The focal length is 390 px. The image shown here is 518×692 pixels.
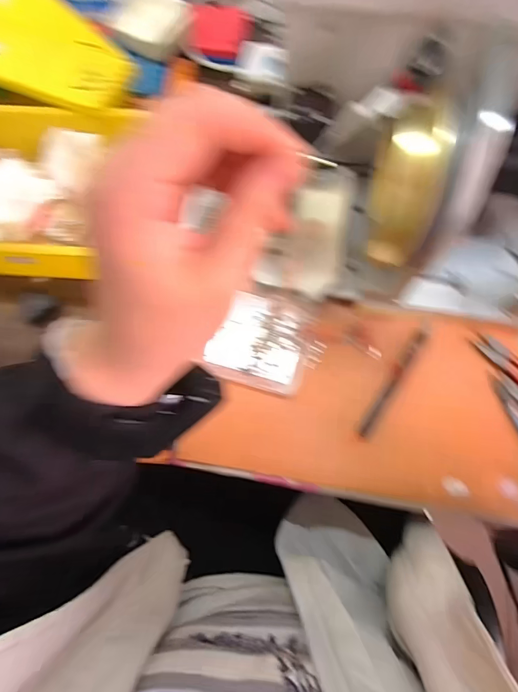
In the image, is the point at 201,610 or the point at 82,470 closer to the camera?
the point at 82,470

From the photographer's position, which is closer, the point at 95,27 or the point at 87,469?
the point at 87,469

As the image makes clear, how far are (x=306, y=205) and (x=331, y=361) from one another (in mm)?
162

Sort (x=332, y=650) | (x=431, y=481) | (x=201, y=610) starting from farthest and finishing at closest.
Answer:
(x=431, y=481) → (x=201, y=610) → (x=332, y=650)

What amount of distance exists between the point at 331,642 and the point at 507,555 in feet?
0.500

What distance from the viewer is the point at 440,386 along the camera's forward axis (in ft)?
1.246

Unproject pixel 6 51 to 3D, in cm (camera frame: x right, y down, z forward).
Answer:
(-28.1, -32.8, 43.3)

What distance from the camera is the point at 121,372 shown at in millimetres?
174

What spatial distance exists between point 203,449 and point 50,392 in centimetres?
21.8

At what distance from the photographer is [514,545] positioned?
0.953 ft

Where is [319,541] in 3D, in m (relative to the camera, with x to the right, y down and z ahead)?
(0.065, 0.212, 0.422)

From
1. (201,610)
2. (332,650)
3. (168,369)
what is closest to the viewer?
(168,369)

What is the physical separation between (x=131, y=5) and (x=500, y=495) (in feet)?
2.256

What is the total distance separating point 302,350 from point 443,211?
188 millimetres

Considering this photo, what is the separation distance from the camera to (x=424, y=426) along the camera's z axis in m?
0.370

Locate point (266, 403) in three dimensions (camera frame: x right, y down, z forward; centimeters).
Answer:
(0.8, 5.6, 38.1)

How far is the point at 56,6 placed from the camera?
463 mm

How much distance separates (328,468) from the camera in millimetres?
366

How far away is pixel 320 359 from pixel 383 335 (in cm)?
6.9

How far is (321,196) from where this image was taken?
40.1 cm

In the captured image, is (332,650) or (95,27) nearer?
(332,650)

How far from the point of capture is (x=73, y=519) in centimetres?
21.0

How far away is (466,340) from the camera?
1.297 ft
